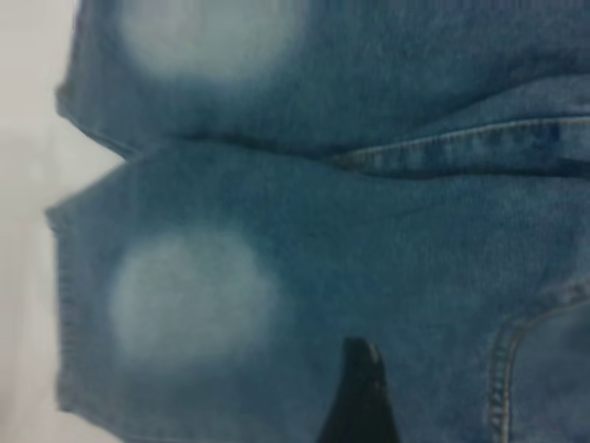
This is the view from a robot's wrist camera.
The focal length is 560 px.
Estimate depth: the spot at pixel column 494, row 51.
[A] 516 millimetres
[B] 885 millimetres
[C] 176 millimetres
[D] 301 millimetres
D
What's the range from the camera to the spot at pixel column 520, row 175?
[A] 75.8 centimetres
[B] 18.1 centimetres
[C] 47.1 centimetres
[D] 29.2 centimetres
D
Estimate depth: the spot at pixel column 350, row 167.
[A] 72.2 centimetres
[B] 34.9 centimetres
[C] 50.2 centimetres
B
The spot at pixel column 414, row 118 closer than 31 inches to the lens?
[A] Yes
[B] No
A
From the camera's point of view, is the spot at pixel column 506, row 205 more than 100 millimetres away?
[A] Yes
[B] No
A
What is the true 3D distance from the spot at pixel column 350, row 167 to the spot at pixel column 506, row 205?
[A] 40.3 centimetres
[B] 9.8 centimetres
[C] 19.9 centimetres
B
